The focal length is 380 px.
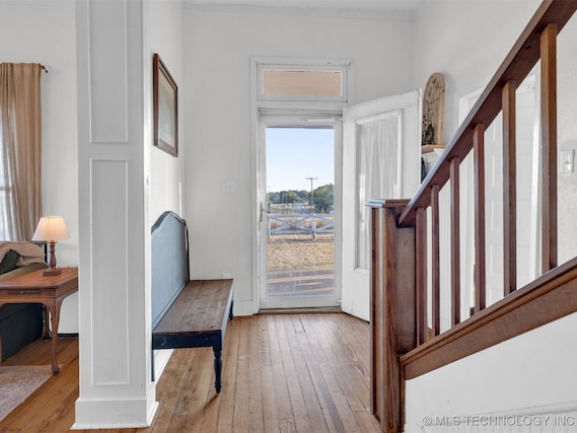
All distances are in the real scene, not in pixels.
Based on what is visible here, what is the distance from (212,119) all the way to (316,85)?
107 centimetres

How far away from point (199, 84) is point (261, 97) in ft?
1.93

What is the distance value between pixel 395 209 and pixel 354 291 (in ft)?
7.43

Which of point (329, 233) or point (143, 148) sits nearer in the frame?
point (143, 148)

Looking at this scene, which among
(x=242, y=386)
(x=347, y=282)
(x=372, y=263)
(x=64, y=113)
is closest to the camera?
(x=372, y=263)

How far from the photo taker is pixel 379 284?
5.59 feet

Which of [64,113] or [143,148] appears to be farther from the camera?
[64,113]

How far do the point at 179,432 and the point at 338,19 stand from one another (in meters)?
3.60

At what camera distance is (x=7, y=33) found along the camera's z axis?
3.11 metres

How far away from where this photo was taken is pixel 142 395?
6.39 feet

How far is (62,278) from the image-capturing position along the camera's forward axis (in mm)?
2661

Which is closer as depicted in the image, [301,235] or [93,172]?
[93,172]

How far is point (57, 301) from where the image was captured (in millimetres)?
2517

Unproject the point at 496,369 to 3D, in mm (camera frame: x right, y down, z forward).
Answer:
(542, 399, 1007)

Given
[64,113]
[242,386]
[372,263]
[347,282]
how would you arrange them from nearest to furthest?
[372,263] < [242,386] < [64,113] < [347,282]

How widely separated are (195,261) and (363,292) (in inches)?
63.6

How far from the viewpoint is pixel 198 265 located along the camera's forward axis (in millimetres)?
3644

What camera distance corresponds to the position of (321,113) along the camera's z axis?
3.79 meters

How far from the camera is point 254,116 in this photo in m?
3.63

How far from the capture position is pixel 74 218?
3.19 metres

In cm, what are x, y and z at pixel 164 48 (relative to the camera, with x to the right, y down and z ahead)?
(-86, -117, 266)

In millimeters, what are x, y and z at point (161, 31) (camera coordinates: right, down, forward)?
(-839, -1221, 2523)

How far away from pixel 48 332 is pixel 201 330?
181cm
